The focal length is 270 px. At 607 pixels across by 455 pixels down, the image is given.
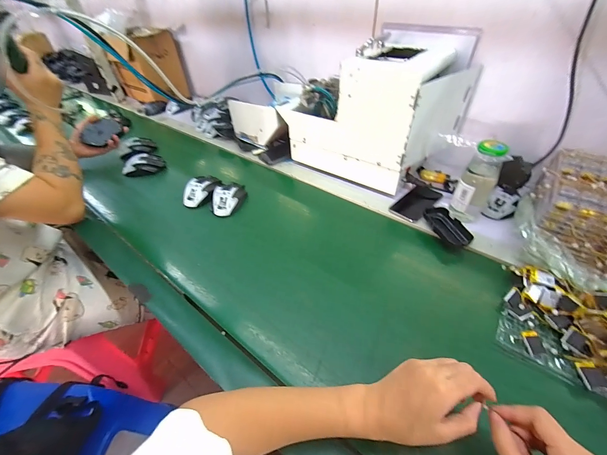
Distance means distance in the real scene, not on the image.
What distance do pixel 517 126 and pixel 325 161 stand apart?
44.1 cm

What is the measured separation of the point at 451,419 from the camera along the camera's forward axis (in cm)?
25.6

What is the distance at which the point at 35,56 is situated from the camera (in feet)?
1.831

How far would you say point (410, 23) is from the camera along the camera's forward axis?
645 millimetres

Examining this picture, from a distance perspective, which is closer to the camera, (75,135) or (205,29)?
(75,135)

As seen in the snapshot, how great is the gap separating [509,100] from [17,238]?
1196 millimetres

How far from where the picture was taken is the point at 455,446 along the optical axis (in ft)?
1.003

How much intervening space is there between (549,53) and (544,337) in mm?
511

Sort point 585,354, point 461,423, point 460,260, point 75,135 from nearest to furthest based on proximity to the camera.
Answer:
point 461,423, point 585,354, point 460,260, point 75,135

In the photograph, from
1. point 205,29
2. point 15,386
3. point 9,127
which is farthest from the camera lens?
point 9,127

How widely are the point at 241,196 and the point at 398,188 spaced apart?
38.8 cm

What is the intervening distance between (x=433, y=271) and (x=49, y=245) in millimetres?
980

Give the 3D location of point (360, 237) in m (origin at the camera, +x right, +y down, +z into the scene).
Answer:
(0.164, 0.030, 0.756)

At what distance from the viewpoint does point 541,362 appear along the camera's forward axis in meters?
0.366

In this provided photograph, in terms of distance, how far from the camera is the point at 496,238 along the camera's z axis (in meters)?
0.540

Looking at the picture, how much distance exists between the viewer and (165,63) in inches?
49.54

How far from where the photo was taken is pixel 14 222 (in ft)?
2.095

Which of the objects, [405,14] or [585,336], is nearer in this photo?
[585,336]

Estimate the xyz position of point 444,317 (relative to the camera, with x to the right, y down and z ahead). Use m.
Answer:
(0.219, 0.139, 0.411)

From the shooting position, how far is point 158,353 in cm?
108.7

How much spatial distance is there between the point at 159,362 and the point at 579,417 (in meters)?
1.234

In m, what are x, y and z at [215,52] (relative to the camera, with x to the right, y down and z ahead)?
(-0.372, -0.744, 1.126)
